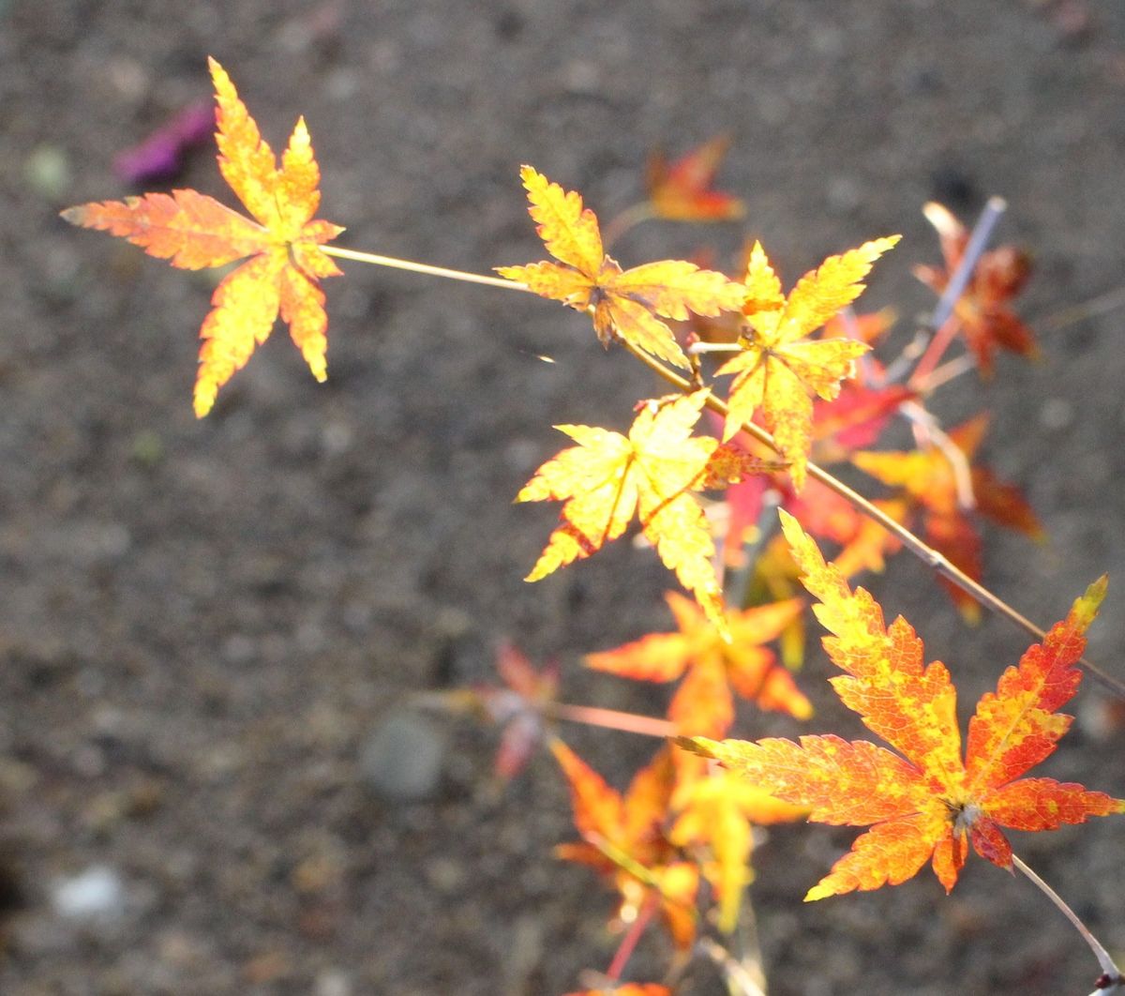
<question>Ignore everything else; how wide is the maple leaf at (x=241, y=237)? Tell me briefly.</question>
<answer>Just about 46 mm.</answer>
<question>I'm curious how wide the small stone at (x=404, y=758) is. Tell me briefly.</question>
<answer>It's about 19 mm across.</answer>
<question>how far away is the small stone at (x=404, y=758) from the maple leaf at (x=241, y=237)
Tell me briefly.</question>
<answer>That's roughly 201 mm.</answer>
<question>Please, the length of the thin leaf stem at (x=420, y=268)? Tell me briefly.</question>
<answer>Roughly 27 mm at its longest.</answer>
<question>I'd like the distance from the camera to the maple leaf at (x=241, y=237). Tell me briefly.</question>
<answer>Somewhere near 227 mm.</answer>
